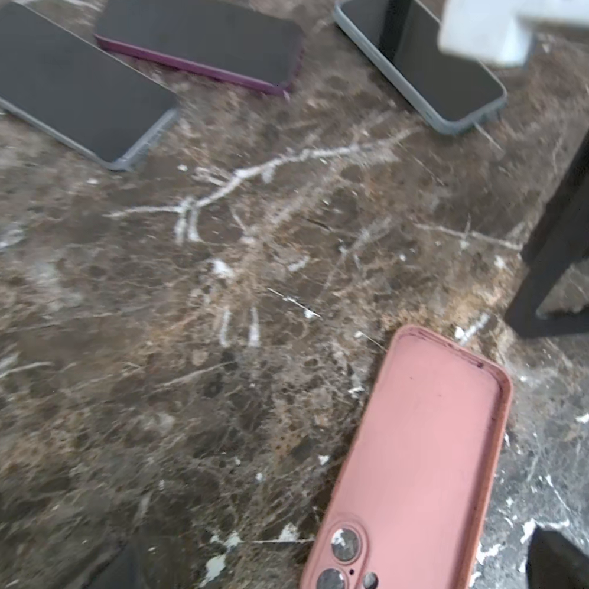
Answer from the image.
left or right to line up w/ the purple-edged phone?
Left
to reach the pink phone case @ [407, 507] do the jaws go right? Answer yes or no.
Yes
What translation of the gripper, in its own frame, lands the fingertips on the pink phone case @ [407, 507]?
Right 1.6 inches, then down 3.1 inches, then forward 3.3 inches
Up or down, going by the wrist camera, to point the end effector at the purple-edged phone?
Up
